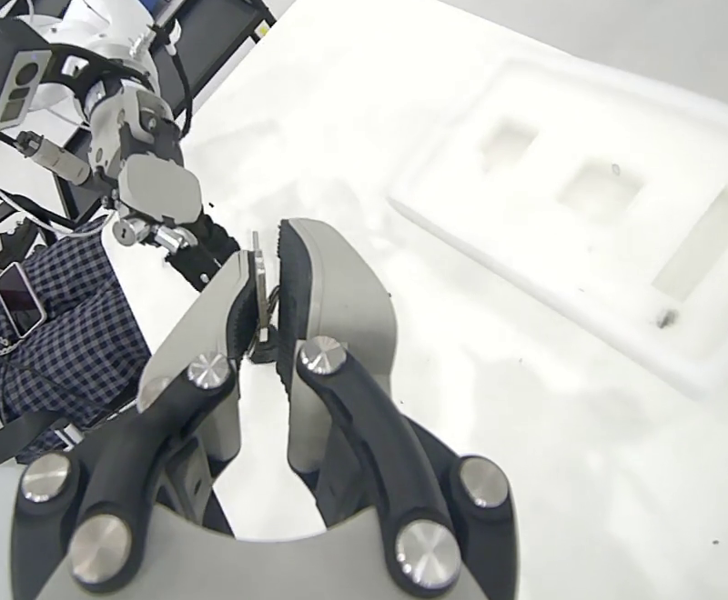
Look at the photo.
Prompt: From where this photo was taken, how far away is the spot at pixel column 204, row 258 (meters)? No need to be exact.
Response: I'd say 0.29 meters.

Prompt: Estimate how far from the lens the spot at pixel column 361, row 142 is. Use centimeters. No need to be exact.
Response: It's 53 centimeters away.

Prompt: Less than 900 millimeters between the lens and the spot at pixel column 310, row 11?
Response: Yes

